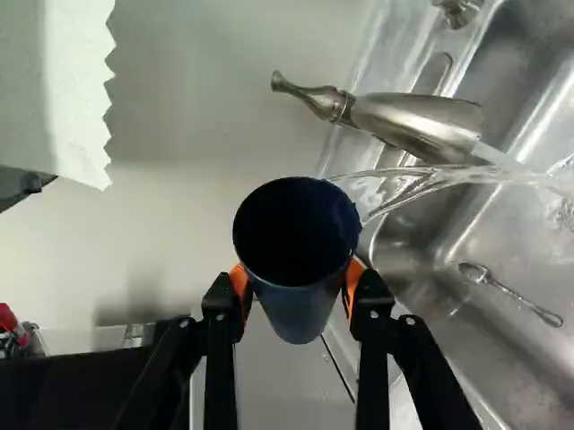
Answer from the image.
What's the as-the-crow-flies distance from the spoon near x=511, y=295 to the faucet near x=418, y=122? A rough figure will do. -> 44 cm
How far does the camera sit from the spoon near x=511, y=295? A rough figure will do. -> 40 cm
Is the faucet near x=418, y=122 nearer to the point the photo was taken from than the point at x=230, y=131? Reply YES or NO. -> YES
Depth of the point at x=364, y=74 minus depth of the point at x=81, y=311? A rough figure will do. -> -7 cm
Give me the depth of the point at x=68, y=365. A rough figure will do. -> 36 cm
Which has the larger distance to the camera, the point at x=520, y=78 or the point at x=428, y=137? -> the point at x=520, y=78
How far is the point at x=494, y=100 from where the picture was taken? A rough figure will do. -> 35 cm
